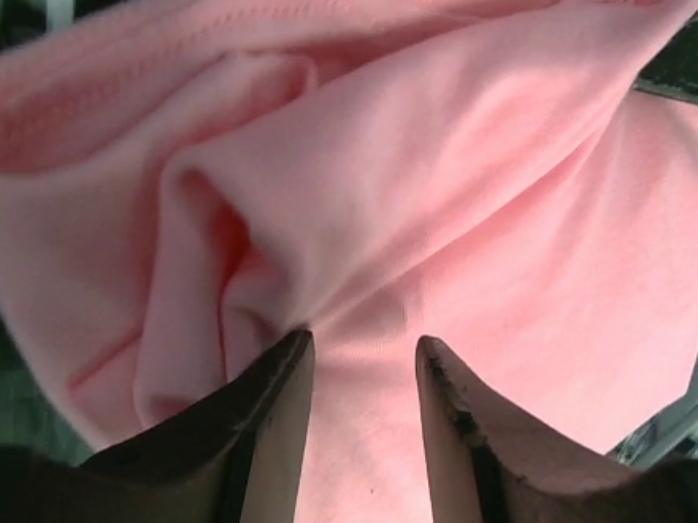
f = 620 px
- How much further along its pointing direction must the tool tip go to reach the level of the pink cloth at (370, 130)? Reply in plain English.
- The remaining forward travel before the fingers are even with the pink cloth is 0.5 inches.
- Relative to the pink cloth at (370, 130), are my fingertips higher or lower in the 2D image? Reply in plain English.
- In the 2D image, the fingertips appear lower than the pink cloth at (370, 130).
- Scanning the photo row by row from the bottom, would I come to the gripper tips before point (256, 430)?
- No.
